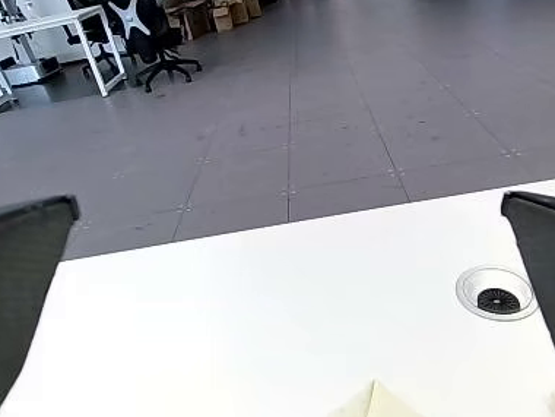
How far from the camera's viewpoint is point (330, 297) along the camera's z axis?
16.39 inches

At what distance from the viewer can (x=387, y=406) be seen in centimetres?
30.4

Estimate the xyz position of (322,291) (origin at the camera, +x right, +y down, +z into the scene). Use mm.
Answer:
(44, 81, 427)

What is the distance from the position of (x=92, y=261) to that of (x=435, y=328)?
0.428m

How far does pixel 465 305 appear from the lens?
364mm

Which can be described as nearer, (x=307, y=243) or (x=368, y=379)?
(x=368, y=379)

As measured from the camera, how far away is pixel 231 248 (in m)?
0.528

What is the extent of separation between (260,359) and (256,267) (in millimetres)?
124

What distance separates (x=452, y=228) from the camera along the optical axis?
0.454m

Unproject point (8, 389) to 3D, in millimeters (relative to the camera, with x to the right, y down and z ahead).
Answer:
(-45, 31, 81)

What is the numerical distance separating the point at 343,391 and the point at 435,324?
9.5 cm

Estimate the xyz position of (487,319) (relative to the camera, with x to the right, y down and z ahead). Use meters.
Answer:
(0.171, 0.091, 0.348)

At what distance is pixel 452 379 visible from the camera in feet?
1.019

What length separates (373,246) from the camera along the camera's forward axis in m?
0.463

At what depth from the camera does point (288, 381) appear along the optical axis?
35.1 centimetres

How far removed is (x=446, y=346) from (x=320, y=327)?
0.353 ft

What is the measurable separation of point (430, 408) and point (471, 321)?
0.089m

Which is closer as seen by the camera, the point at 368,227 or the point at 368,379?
the point at 368,379

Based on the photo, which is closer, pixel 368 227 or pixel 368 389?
pixel 368 389

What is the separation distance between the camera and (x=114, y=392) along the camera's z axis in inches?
15.41

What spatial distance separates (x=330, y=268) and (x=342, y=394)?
0.478ft
